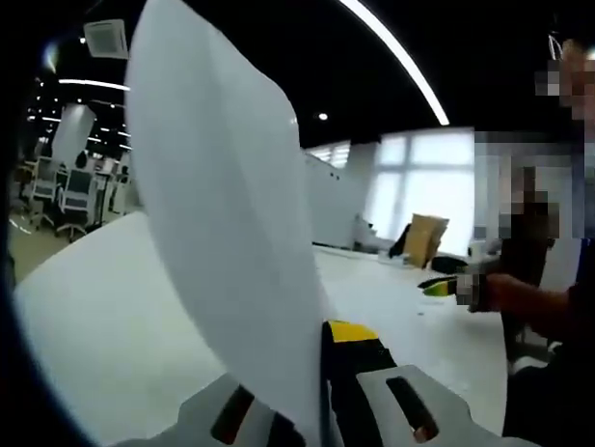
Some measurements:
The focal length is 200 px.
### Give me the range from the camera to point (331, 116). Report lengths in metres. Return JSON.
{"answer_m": 3.46}

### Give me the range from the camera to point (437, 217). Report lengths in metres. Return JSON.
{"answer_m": 1.51}

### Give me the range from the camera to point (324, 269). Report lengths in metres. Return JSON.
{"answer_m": 0.65}

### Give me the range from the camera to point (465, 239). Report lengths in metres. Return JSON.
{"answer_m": 1.78}

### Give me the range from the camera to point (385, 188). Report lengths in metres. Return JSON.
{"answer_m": 2.87}

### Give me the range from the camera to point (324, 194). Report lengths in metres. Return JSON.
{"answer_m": 1.49}

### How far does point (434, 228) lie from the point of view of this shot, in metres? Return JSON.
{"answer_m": 1.45}

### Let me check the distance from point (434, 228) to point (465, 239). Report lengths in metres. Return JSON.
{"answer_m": 0.88}

